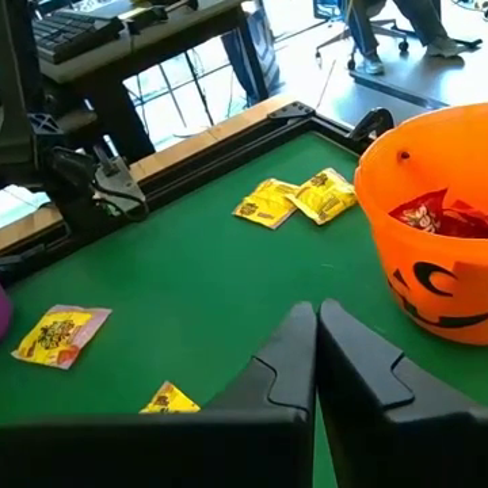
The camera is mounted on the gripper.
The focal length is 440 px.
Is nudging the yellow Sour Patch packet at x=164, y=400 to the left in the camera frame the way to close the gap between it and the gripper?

no

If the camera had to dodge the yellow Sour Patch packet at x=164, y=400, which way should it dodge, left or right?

right

